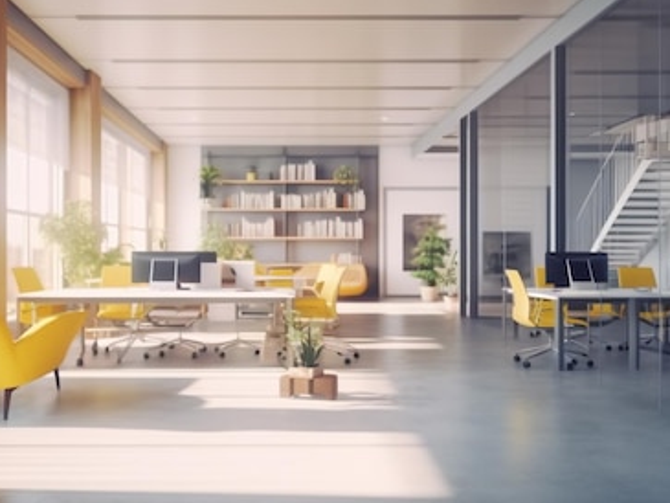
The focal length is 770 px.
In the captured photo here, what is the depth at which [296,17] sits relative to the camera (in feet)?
25.2

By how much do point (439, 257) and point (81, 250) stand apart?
8534mm

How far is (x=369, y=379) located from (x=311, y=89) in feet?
18.1

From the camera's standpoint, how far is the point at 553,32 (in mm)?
8181

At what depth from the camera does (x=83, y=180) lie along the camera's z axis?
1025 cm

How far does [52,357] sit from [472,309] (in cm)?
842

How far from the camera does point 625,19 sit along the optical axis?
7.50 m

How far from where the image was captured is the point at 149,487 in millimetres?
3666

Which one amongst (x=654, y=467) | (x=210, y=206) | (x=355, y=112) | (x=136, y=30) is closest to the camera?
(x=654, y=467)

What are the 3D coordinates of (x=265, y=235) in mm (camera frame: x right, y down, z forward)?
(-1464, -328, 16061)

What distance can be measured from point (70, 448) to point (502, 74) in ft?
25.2

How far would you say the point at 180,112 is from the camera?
1287 cm

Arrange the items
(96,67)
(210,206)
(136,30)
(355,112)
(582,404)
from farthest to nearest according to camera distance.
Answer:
(210,206) > (355,112) > (96,67) > (136,30) > (582,404)

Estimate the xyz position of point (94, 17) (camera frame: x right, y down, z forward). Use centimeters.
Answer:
(-246, -239, 767)

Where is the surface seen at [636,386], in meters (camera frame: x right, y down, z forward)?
(2.49, 1.11, 6.65)

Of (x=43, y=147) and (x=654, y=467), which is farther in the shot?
(x=43, y=147)

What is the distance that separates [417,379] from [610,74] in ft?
17.0

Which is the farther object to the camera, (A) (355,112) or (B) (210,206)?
(B) (210,206)

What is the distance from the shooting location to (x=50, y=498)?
3.49 meters

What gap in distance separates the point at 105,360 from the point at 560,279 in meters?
4.59

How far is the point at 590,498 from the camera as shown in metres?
3.63

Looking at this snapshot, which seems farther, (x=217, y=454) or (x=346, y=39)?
(x=346, y=39)

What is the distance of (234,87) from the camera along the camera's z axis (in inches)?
427
